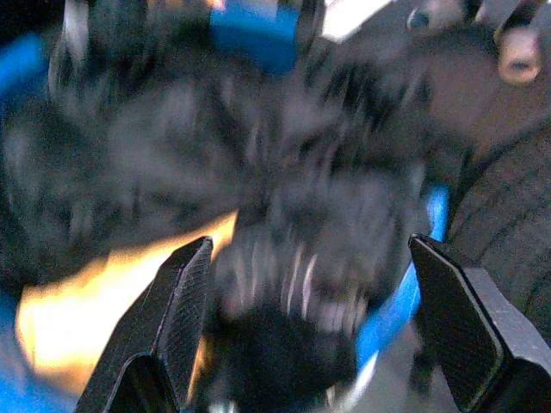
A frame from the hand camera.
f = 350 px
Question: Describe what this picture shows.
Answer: Two black gripper fingers reach toward a blurry heap of dark, crumpled material in a blue-edged container, with a bright yellow-orange area at the lower left.

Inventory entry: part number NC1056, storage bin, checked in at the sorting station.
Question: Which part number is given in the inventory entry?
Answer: NC1056

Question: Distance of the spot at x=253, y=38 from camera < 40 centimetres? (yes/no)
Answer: yes

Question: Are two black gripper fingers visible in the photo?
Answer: Yes, two are visible.

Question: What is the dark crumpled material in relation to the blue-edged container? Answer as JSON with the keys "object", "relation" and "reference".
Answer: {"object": "dark crumpled material", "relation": "in", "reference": "blue-edged container"}

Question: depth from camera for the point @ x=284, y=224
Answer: That's 21.2 centimetres.

